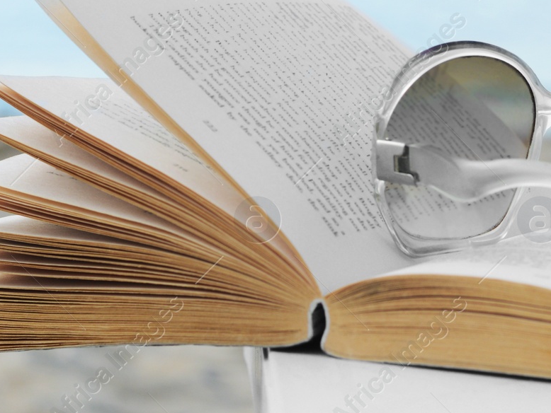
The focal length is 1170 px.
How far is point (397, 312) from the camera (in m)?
0.346
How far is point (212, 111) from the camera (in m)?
0.384
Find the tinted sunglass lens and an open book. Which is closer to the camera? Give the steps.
Tinted sunglass lens: pixel (461, 131), depth ≈ 41.6 cm
Open book: pixel (306, 228), depth ≈ 37.0 cm
Compare the depths: 37.0 < 41.6
Closer: open book
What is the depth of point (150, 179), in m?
0.366
